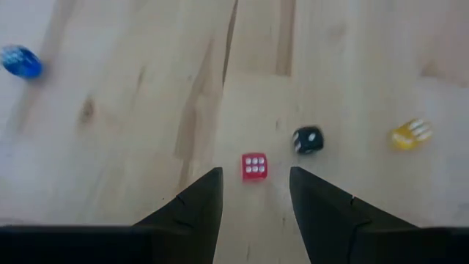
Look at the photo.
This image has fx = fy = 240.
[request] Looking at this image, which object is closer to the gripper's fingertips: the black die at <308, 138> or the tiny yellow die at <411, 134>?
[reply] black die
[request] Relative to the tiny yellow die at <411, 134>, tell me if the small red die at <253, 160> is right or left in the image.
[reply] left
[request] Does a 1cm forward stroke of the gripper carry the fingertips past the small red die at <253, 160>?
[reply] no
